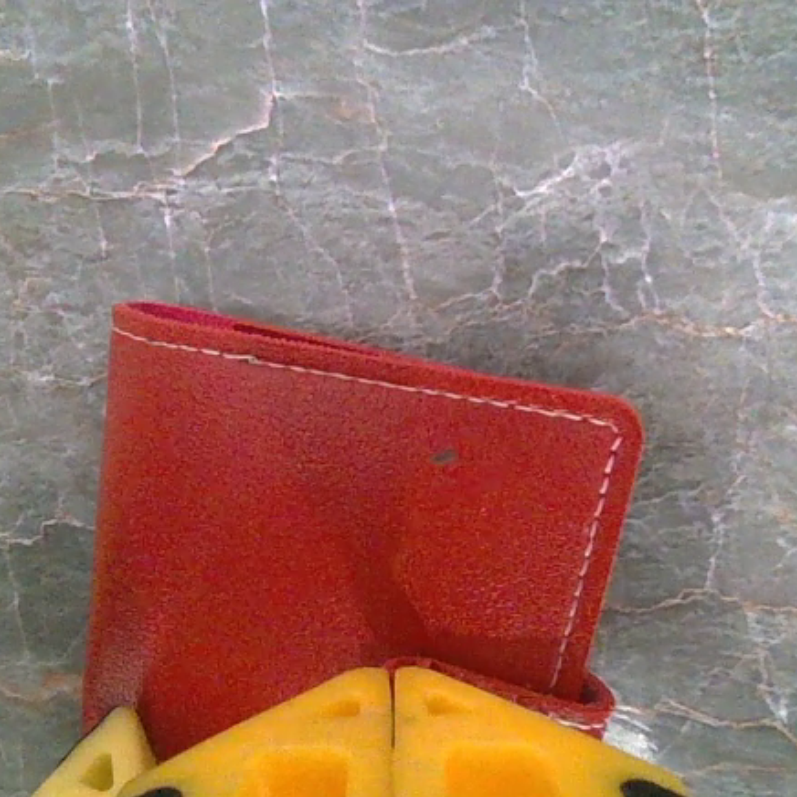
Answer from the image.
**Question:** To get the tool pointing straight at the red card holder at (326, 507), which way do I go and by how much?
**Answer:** About 10mm to the left and 20mm up.

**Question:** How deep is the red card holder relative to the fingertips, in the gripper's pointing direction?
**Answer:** 16mm forward.

